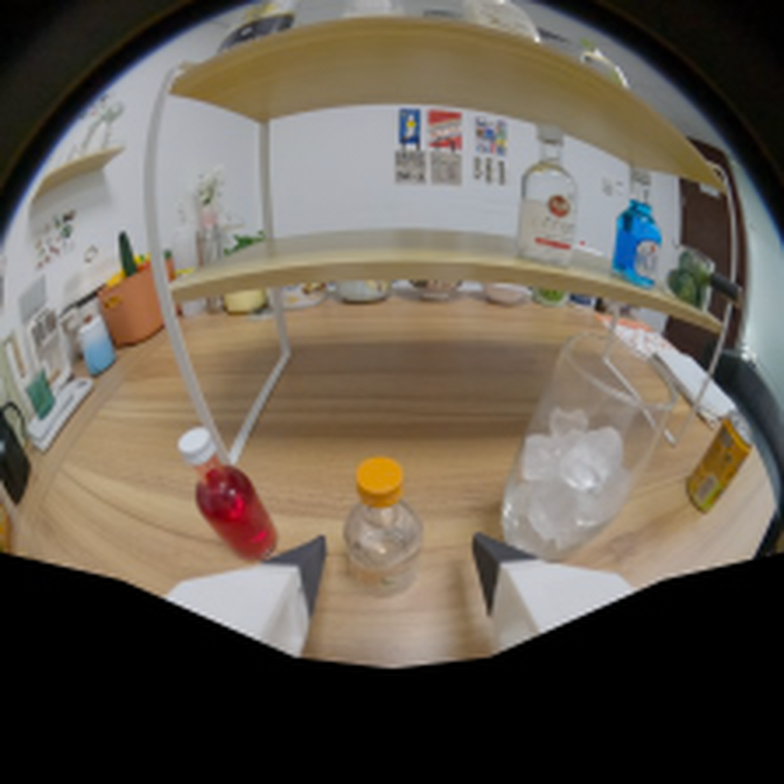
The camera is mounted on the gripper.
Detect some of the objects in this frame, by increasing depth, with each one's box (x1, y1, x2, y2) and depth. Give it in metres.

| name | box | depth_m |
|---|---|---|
| glass pitcher | [500, 332, 676, 560] | 0.095 |
| ice cube | [556, 427, 623, 490] | 0.105 |
| ice cube | [550, 406, 588, 438] | 0.111 |
| ice cube | [578, 469, 630, 528] | 0.114 |
| clear bottle with orange cap | [343, 458, 424, 595] | 0.121 |
| ice cube | [528, 480, 581, 546] | 0.123 |
| ice cube | [522, 434, 560, 480] | 0.126 |
| red liquid bottle | [178, 427, 276, 560] | 0.137 |
| clear liquor bottle | [518, 126, 578, 266] | 0.139 |
| ice cube | [504, 483, 532, 528] | 0.147 |

